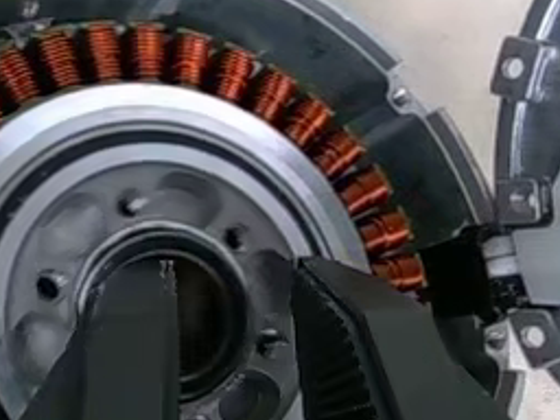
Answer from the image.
Operator: Give me the range from the camera to point (451,156). Answer in cm.
Robot: 12.2 centimetres.
Operator: How far away does point (292,169) sit from the point where this was shot (cm)?
Robot: 11.4 centimetres.
Operator: Looking at this photo, what's the depth of point (29,296) (cm)?
Robot: 9.8 centimetres.
Operator: What's the camera's distance to point (97,342) (cm)?
Robot: 7.3 centimetres.
Operator: How far do you reckon point (292,169) is from point (327,357) (cm)?
Robot: 3.5 centimetres.
Operator: camera to point (119,344) distance pls
Answer in cm.
Robot: 7.3 centimetres.
